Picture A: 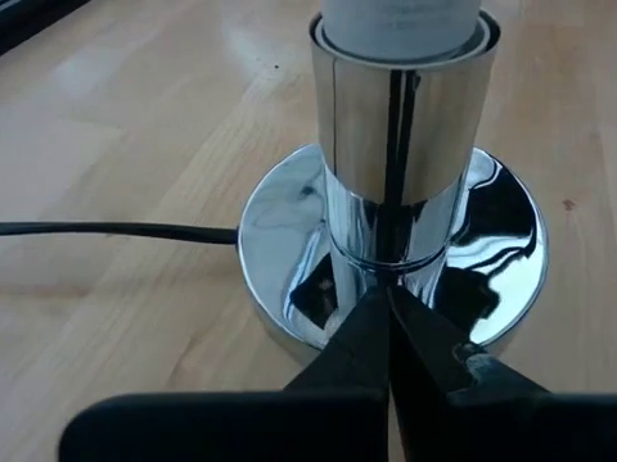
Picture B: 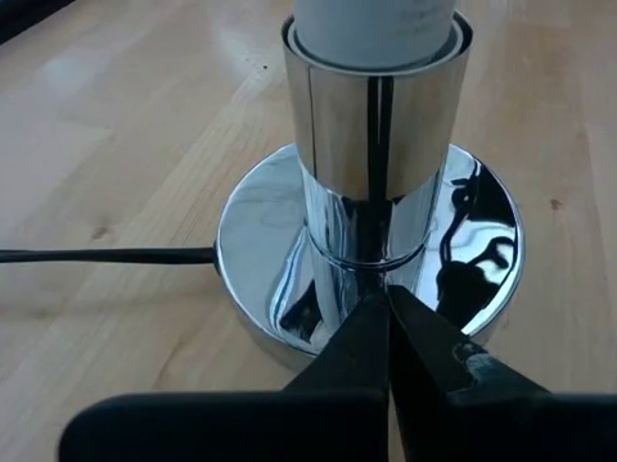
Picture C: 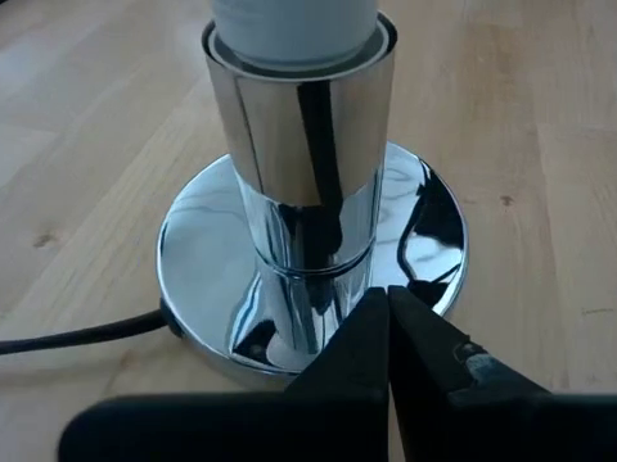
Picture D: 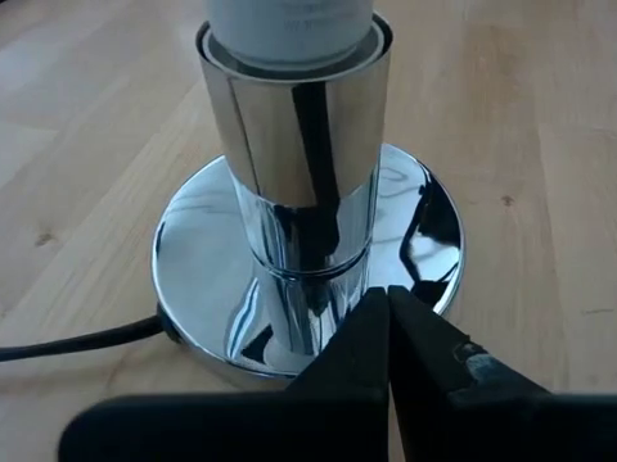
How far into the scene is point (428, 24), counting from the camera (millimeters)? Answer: around 233 millimeters
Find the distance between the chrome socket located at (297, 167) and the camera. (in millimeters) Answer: around 81 millimeters
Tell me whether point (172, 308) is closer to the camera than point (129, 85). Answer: yes
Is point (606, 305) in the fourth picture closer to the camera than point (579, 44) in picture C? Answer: yes
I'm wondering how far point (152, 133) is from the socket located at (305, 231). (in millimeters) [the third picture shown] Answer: around 119 millimeters
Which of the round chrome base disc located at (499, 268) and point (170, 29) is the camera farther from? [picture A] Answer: point (170, 29)
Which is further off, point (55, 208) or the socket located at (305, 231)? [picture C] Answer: point (55, 208)
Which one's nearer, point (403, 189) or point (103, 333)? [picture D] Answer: point (103, 333)
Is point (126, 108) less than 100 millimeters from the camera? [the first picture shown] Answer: no
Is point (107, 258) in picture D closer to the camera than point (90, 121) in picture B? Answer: yes
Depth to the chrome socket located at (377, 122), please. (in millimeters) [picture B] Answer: around 84 millimeters
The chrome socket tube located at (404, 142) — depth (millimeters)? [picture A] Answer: around 79 millimeters
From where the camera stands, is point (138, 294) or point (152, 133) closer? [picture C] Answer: point (138, 294)
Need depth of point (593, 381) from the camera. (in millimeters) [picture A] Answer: around 105 millimeters
